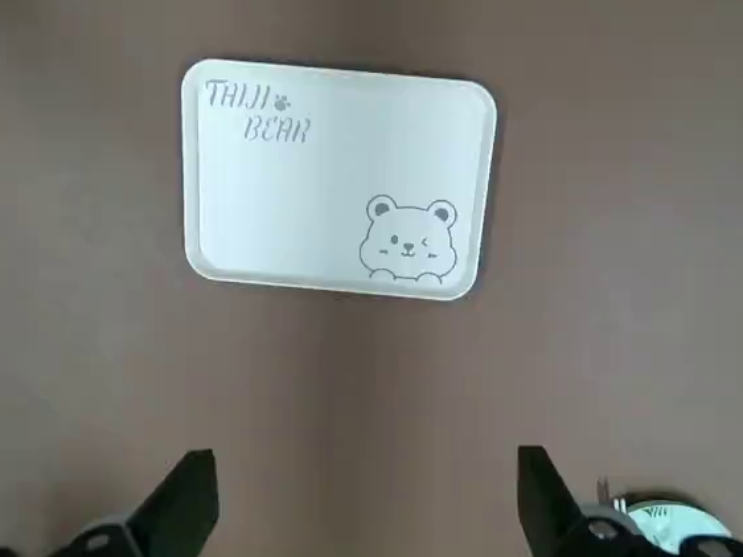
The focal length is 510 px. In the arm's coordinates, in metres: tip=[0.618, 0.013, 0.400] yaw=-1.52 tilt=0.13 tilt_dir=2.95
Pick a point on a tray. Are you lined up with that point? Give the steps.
Tray: at (339, 179)
Spot straight below the gripper: (404, 232)
Error right in the image ≈ -0.066 m
Error up in the image ≈ 0.055 m
Image right, in the arm's axes = (cos(yaw), sin(yaw)) = (cos(-1.52), sin(-1.52)) = (0.051, -0.999)
Image up, in the arm's axes = (-sin(yaw), cos(yaw)) = (0.999, 0.051)
Move = error right * image right + error up * image up = -0.066 * (0.051, -0.999) + 0.055 * (0.999, 0.051) = (0.052, 0.069) m
New position = tip + move = (0.618, 0.013) + (0.052, 0.069) = (0.670, 0.082) m
Distance to move = sqrt(0.052^2 + 0.069^2) = 0.086 m
Lined up (within 0.02 m)? 0.086 >= 0.02, so no
